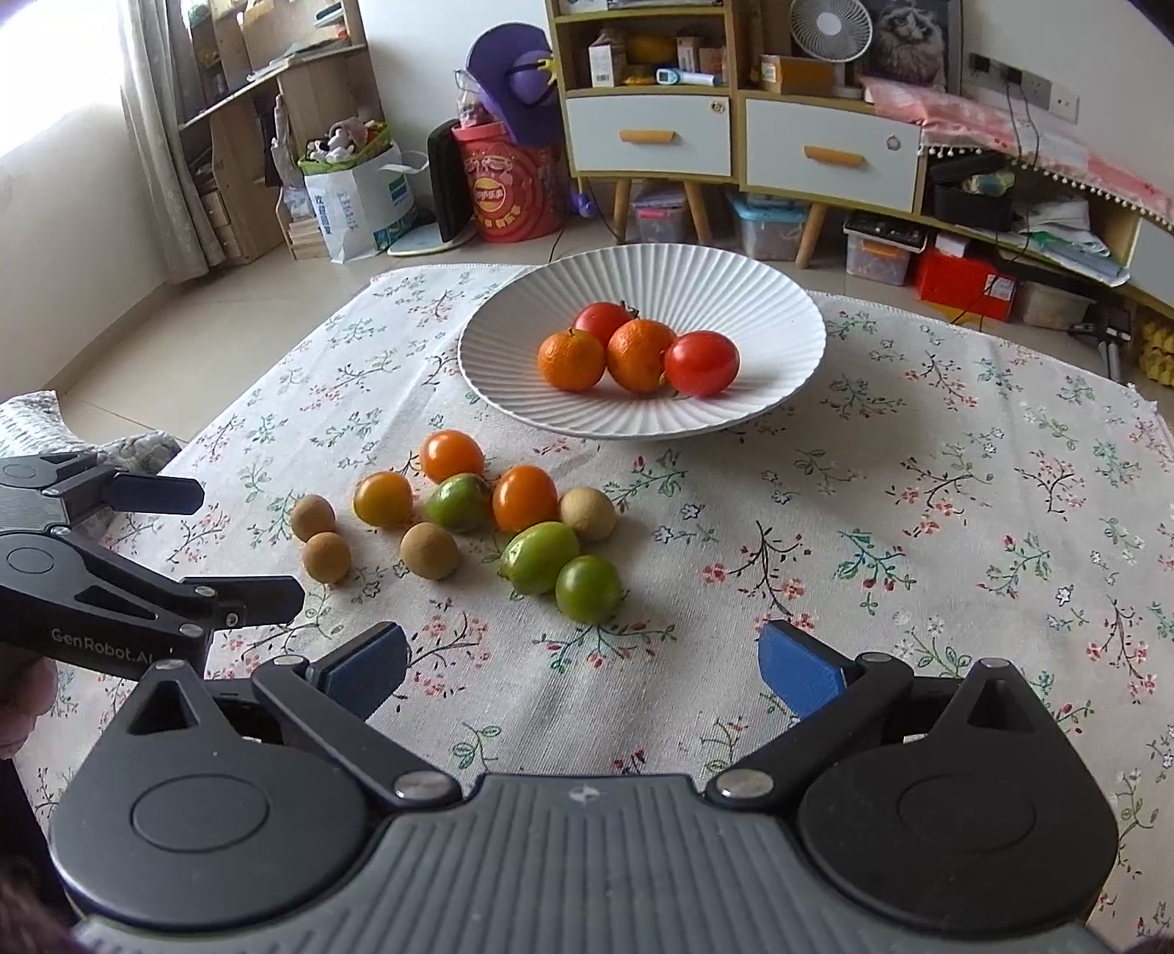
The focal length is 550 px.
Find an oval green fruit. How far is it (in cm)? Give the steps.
Position in the image: (540, 551)
Endpoints: (512, 584), (569, 528)
Span in the image = sqrt((569 - 512)**2 + (584 - 528)**2) = 80 px
Physical span ~ 3.3 cm
Depth = focal length * physical span / span in the image = 550 * 3.3 / 80 = 22.7 cm
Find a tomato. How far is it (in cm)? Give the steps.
Position in the image: (703, 362)
Endpoints: (664, 363), (739, 363)
Span in the image = 739 - 664 = 75 px
Physical span ~ 3.7 cm
Depth = focal length * physical span / span in the image = 550 * 3.7 / 75 = 27.1 cm
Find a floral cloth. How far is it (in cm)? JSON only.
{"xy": [952, 498], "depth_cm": 23.3}
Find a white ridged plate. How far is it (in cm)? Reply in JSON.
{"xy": [682, 286], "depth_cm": 34.5}
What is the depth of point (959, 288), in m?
0.894
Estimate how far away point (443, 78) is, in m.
1.207
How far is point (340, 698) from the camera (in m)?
0.090
